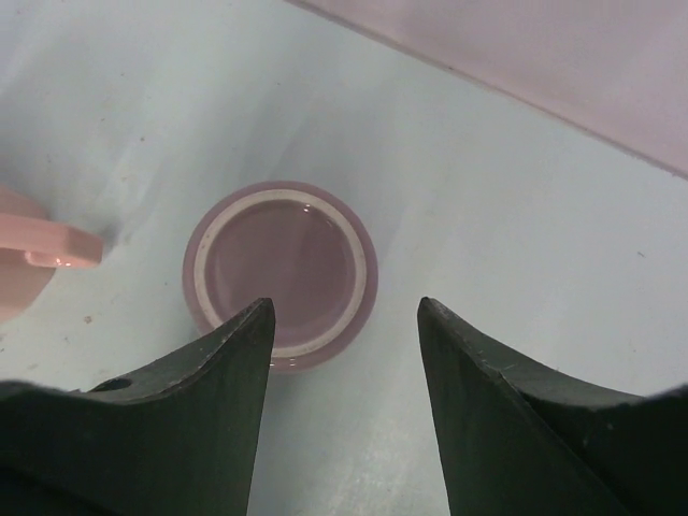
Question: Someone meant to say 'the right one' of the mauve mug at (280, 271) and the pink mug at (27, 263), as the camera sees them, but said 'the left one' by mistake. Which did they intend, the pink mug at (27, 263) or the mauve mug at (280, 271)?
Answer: The mauve mug

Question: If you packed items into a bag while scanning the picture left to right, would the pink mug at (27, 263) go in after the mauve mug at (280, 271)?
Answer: No

